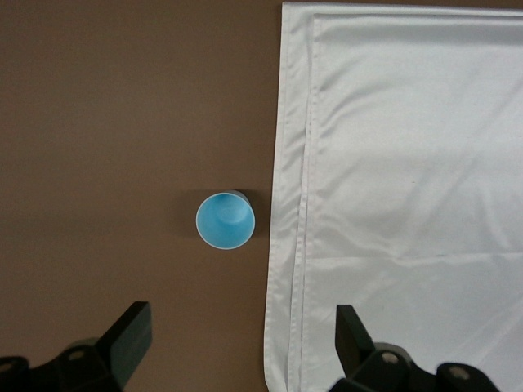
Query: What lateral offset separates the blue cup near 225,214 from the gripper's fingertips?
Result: Left: 5.0 cm.
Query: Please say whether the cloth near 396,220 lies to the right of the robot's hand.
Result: Yep.
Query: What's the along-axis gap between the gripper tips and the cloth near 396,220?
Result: 33.3 cm.
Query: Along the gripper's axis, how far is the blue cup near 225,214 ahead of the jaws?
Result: 33.2 cm.
